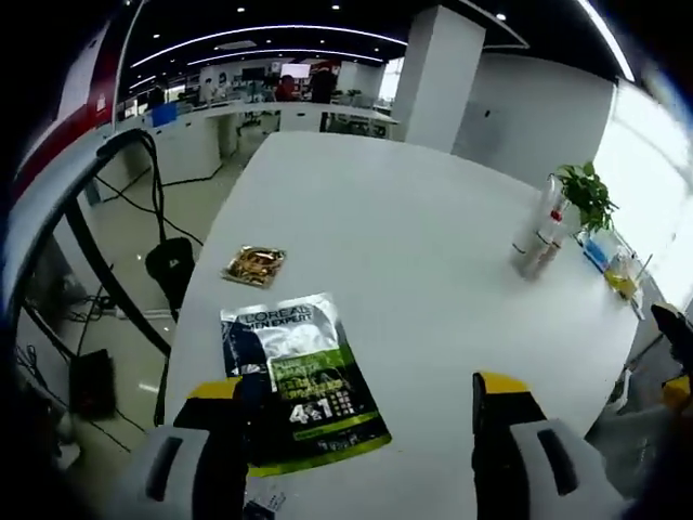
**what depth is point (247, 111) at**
165.8 centimeters or so.

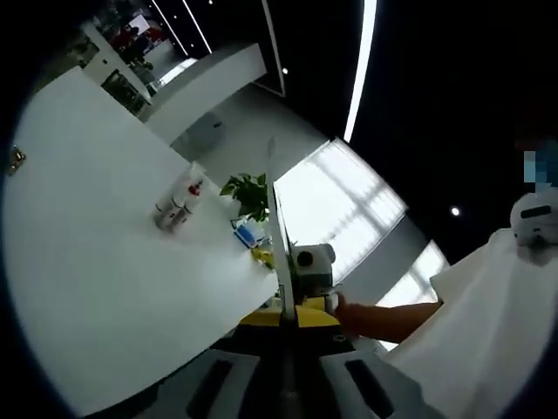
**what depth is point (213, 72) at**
189.8 centimeters or so.

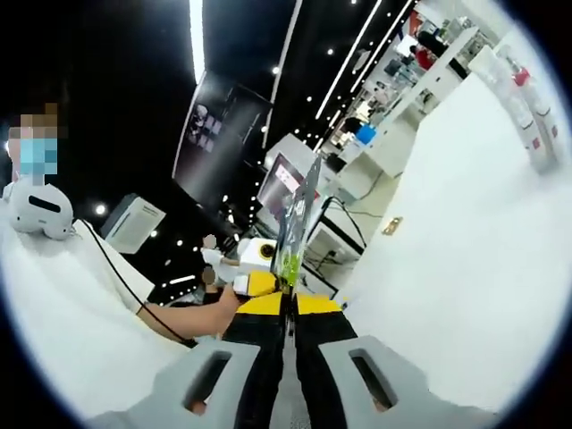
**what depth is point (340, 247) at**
209.3 centimeters or so.

